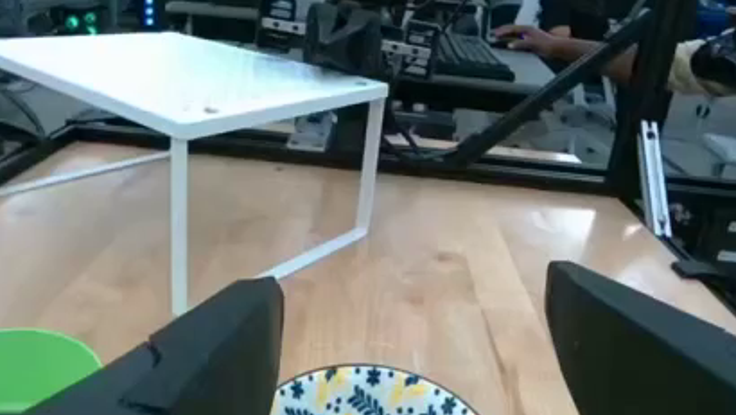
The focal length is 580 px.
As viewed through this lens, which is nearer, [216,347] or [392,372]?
[216,347]

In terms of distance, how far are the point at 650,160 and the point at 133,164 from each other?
0.63 meters

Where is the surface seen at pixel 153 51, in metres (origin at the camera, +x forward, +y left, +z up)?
(0.555, 0.209, 0.152)

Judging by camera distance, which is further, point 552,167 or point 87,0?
point 87,0

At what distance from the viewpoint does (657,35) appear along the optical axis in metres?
0.68

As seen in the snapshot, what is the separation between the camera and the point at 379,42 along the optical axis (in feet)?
1.80

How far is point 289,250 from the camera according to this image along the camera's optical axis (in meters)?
0.55

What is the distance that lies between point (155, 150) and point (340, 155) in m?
0.24

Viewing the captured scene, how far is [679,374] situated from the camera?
0.07m

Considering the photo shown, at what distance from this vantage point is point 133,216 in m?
0.58

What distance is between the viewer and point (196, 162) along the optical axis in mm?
734

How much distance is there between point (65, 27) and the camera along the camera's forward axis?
411.9 cm

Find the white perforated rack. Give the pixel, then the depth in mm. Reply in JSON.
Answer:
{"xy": [182, 87], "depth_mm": 438}

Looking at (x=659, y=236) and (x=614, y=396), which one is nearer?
(x=614, y=396)

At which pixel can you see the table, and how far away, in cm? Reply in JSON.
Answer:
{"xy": [496, 266], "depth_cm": 55.8}

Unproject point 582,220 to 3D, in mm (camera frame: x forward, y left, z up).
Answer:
(685, -251, -14)

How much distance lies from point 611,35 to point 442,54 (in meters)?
0.46

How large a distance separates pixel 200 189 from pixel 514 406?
422 millimetres

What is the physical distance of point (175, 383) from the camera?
2.55 inches
